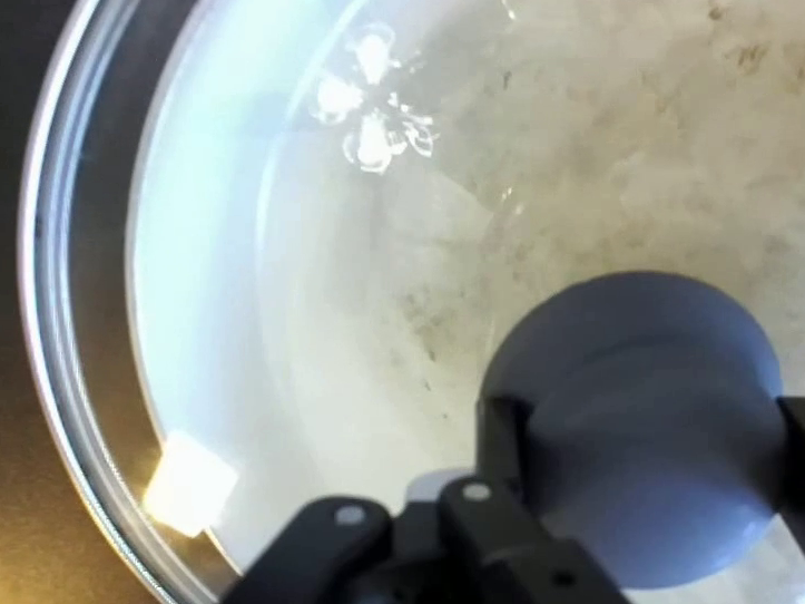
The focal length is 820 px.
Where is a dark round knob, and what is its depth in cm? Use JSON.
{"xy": [650, 525], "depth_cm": 15.0}
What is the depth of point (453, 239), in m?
0.26
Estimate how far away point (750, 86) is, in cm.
23.6
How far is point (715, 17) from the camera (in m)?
0.23
